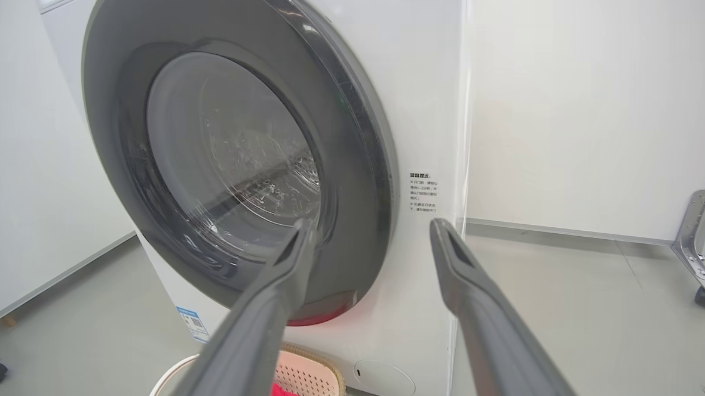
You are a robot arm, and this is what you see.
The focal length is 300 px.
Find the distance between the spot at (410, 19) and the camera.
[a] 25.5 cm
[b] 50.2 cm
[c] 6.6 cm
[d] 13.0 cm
[a]
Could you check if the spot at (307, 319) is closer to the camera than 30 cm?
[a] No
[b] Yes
[a]
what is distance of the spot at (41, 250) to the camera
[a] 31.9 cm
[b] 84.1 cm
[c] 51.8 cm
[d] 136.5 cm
[b]
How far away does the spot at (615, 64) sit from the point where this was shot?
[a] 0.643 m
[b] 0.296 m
[a]
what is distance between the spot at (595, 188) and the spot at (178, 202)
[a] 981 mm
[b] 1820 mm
[a]
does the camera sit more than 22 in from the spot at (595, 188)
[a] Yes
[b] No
[a]
